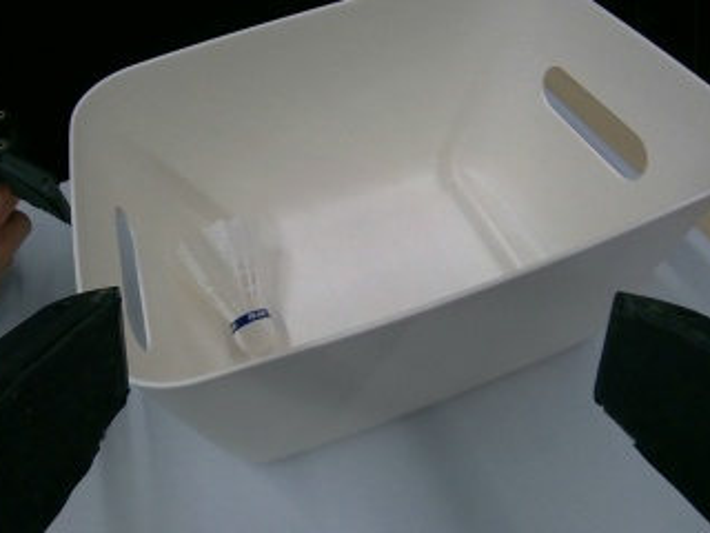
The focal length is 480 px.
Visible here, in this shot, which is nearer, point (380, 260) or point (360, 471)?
point (360, 471)

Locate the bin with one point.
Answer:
(376, 385)

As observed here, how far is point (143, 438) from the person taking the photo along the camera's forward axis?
0.279 meters

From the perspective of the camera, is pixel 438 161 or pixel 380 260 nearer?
pixel 380 260

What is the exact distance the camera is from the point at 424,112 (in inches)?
13.29

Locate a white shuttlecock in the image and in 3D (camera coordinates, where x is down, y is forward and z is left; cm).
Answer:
(245, 292), at (1.7, 32.4, 7.5)

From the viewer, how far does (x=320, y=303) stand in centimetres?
32.2

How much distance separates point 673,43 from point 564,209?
1166 millimetres

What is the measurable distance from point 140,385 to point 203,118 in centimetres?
18.2

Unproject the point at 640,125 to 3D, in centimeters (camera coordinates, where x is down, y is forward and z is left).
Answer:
(-6.7, 23.9, -13.4)

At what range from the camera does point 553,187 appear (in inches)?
12.10

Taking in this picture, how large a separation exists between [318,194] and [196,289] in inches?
4.42

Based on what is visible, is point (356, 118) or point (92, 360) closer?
point (92, 360)

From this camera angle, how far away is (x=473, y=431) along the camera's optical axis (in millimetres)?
279

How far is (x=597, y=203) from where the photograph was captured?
0.907ft

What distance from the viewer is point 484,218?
350 mm

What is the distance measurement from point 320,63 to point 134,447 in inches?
10.03

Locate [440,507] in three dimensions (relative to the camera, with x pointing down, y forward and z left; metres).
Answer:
(0.127, 0.258, -0.044)

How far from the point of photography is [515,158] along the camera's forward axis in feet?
1.081
